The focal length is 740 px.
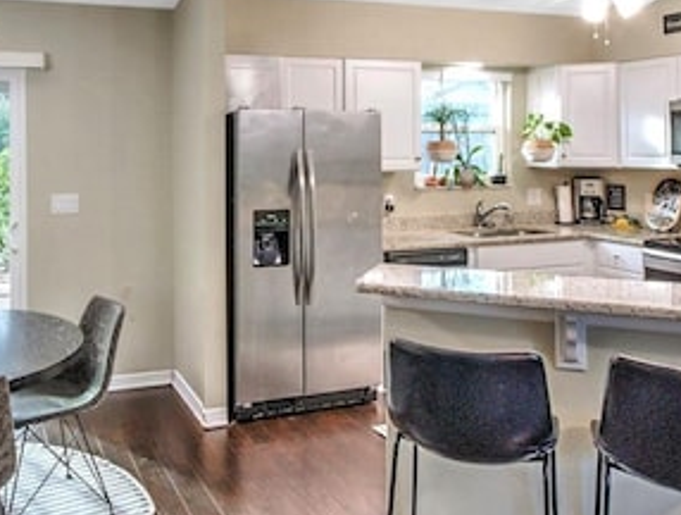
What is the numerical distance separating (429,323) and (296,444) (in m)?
1.65

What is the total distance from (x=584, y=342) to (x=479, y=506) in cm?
64

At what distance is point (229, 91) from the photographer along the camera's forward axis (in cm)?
426

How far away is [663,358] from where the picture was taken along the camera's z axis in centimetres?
241

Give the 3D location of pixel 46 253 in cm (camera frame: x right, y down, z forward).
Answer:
(-181, -2, 435)

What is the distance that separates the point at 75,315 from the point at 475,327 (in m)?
2.85

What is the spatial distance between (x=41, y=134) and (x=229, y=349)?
67.9 inches

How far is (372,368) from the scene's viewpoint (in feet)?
15.0

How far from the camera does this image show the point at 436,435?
88.1 inches

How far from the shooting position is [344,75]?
184 inches

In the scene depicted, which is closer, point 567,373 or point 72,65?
point 567,373

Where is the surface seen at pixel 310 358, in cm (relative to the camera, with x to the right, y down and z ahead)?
(-20, 56, 438)

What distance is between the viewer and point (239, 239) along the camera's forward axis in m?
4.08

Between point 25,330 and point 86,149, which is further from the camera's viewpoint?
point 86,149

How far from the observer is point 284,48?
15.1ft

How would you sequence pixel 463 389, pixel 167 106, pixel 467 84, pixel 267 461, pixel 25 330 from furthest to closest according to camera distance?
pixel 467 84 → pixel 167 106 → pixel 267 461 → pixel 25 330 → pixel 463 389

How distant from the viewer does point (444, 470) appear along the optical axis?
264 cm

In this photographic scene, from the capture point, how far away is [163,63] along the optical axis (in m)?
4.52

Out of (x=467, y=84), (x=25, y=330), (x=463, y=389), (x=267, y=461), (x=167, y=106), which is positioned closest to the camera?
(x=463, y=389)

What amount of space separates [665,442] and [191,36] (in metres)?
3.09

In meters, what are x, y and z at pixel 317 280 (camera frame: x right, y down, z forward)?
(-0.15, 0.11, 4.31)

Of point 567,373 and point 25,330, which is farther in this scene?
point 25,330

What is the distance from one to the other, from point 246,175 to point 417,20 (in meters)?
1.89
